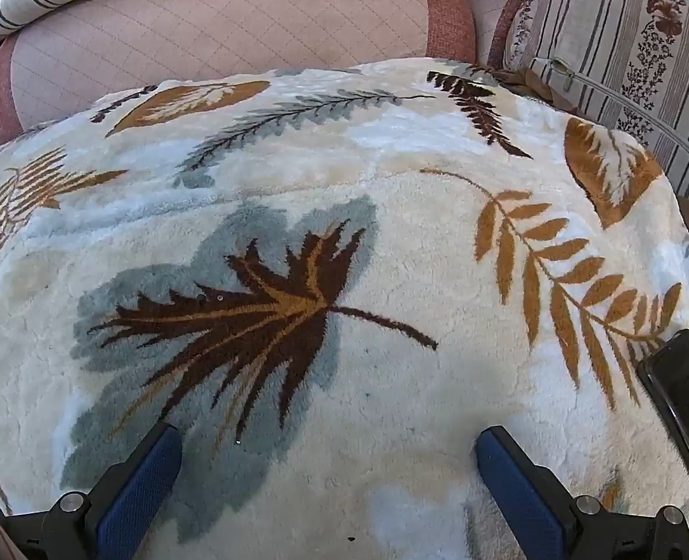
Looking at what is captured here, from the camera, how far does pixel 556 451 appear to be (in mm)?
97

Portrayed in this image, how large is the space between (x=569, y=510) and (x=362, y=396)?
0.242 ft

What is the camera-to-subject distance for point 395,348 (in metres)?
0.125

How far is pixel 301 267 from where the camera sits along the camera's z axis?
0.150 m

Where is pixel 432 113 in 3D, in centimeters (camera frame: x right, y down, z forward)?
(7.7, -14.7, 28.1)

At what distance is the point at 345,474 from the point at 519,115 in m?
0.367

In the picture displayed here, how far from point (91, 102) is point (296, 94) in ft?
1.073

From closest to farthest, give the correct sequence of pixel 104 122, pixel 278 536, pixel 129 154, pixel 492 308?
pixel 278 536 < pixel 492 308 < pixel 129 154 < pixel 104 122

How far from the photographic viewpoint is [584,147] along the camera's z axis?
262mm

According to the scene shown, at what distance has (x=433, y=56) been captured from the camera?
0.443 m

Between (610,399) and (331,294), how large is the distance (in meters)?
0.128

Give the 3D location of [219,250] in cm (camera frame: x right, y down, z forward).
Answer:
(-5.7, -1.5, 15.6)

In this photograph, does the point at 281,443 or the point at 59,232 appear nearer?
the point at 281,443

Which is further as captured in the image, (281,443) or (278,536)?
(281,443)

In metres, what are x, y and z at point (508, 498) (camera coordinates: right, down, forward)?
(0.046, 0.058, 0.076)

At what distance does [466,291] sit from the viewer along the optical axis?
14.5cm

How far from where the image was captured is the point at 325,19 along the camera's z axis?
1.264 feet

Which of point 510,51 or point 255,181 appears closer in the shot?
point 255,181

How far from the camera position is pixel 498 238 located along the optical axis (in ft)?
0.558

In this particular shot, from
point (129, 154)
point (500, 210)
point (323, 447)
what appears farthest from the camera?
point (129, 154)

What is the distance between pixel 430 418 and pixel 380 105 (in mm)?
262

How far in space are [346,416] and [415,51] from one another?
0.513 metres

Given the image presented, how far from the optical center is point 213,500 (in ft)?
0.273
